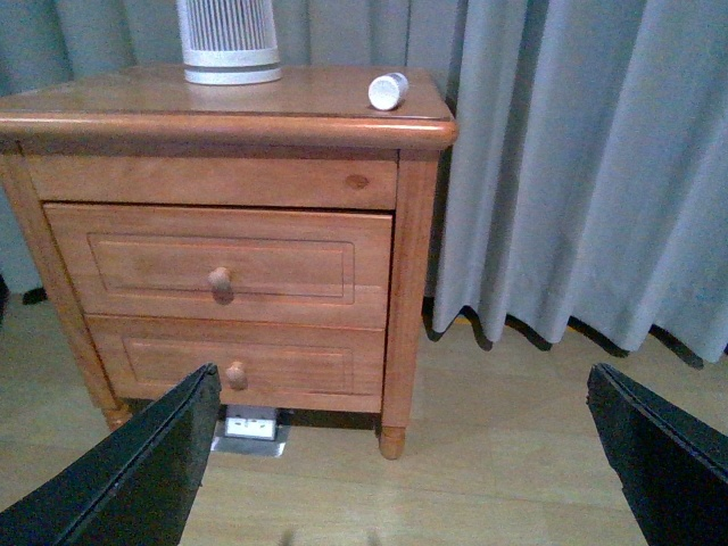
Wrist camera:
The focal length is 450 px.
the white power strip at (250,429) distance from viewpoint	71.3 centimeters.
closer: pixel (688,349) or pixel (312,156)	Pixel (312,156).
pixel (604,324) camera distance	91.3 centimeters.
sensor-to-pixel (487,361) distance	89.3 centimeters.
pixel (544,377) depth from viewpoint	85.9 centimeters.
